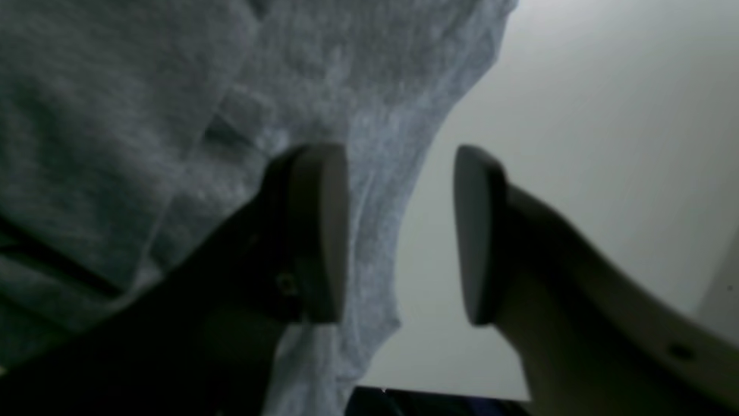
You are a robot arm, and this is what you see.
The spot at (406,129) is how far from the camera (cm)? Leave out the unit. 20.0
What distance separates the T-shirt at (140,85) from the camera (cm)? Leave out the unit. 14.8
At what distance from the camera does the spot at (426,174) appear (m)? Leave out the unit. 0.212
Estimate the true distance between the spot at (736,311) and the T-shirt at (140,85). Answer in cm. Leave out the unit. 49.3
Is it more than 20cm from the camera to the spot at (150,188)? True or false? False.
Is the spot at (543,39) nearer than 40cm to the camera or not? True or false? True.
